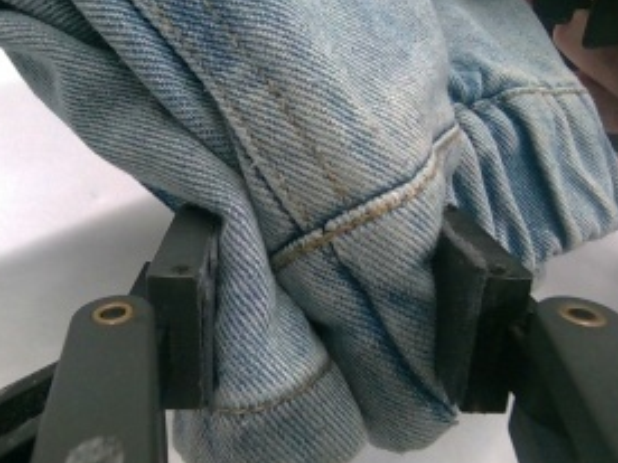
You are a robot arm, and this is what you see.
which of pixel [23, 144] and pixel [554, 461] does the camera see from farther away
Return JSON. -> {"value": "pixel [23, 144]"}
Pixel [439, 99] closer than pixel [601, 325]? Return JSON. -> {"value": false}
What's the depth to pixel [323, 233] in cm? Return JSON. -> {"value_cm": 8.4}
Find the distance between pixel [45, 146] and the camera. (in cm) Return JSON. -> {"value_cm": 20.6}
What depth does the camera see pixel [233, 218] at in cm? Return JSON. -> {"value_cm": 8.3}
